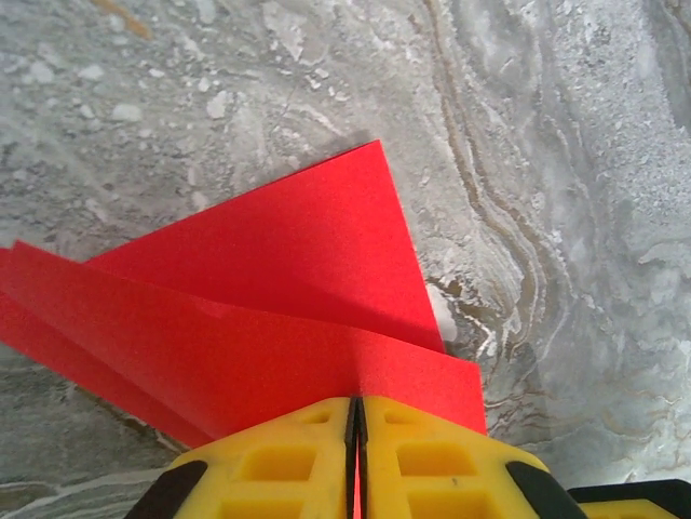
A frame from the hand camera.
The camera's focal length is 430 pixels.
| the marble at (531, 119) offset left or right of the fingertips | 5.1 cm to the right. |
| Wrist-cam up/down from the gripper's centerline toward the red paper at (207, 345) | Up. |
| the red paper at (207, 345) lateral offset from the gripper axis | 2.7 cm to the left. |
| the marble at (531, 119) axial distance ahead of gripper | 6.1 cm. |
